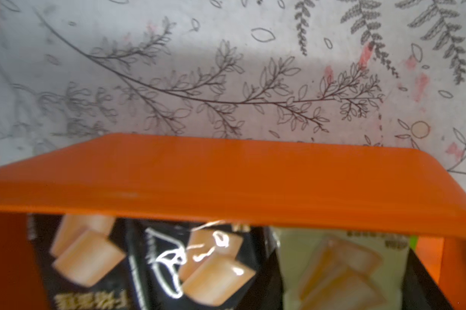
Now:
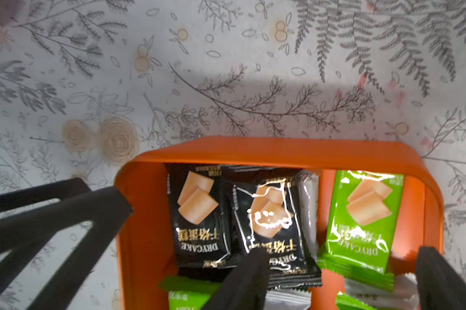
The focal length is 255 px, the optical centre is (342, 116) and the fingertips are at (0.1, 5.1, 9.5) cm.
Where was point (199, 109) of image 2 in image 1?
[97, 89]
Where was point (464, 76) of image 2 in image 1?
out of view
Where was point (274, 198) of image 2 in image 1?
[221, 249]
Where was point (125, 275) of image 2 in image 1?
out of view
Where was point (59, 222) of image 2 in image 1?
out of view
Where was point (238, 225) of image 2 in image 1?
[163, 287]
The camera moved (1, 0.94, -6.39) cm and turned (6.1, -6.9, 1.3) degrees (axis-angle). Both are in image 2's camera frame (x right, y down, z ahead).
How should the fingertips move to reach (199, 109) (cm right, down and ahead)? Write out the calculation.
Match in image 1: (97, 89)
Lens distortion: small
With the camera's turn undone = (97, 89) rotated by (-6.1, 6.9, -1.3) degrees = (151, 122)
Shift in x = 151 − 199 = -48 px
Pixels from centre = 151 − 342 = -191 px
Depth = (focal length × move right − pixels from centre × move ahead) ÷ shift = (255 × 1 − (-191) × (-6.39)) ÷ (-48) = (255 − 1220.49) ÷ (-48) = -965.49 ÷ (-48) = 20.1 cm
Right of the camera = (x − centre x) × depth ÷ focal length = (199 − 342) × 20.1 ÷ 255 = -11.3 cm
Down from the camera = (y − centre y) × depth ÷ focal length = (109 − 116) × 20.1 ÷ 255 = -0.6 cm
From the fingertips = (right, down, depth) − fingertips = (-11.3, -0.6, 20.1) − (0.1, 5.1, 9.5) = (-11.4, -5.7, 10.6) cm
Would the fingertips close on that exact spot? no
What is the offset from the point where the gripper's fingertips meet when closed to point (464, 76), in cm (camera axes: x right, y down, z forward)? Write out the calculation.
Match in image 1: out of view, so can't triangulate
Estimated depth ≈ 17.0 cm
Right of the camera ≈ 8.2 cm
Down from the camera ≈ -2.5 cm
From the fingertips = (right, down, depth) − fingertips = (8.2, -2.5, 17.0) − (0.1, 5.1, 9.5) = (8.1, -7.6, 7.5) cm
Would the fingertips close on that exact spot? no
